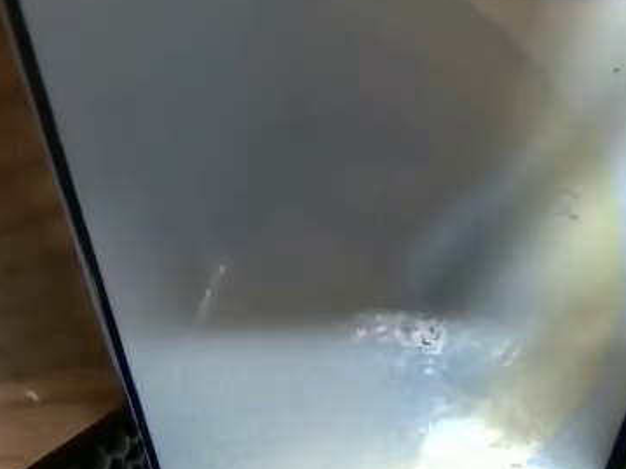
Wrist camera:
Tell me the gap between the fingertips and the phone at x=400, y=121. about 5.6 centimetres
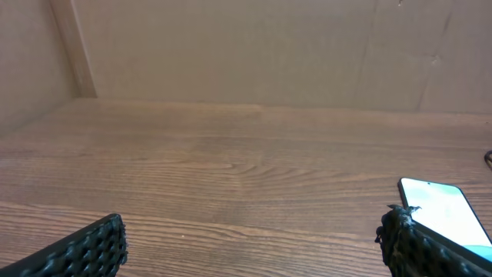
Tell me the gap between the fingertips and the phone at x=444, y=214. about 32.5 centimetres
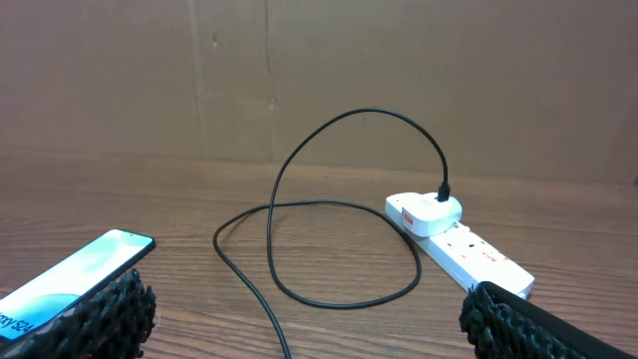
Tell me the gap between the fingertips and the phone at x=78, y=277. about 36.7 centimetres
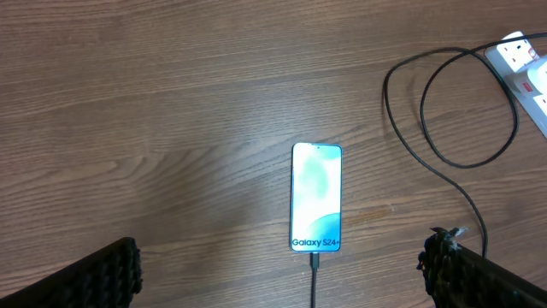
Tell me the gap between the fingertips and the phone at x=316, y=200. about 32.4 centimetres
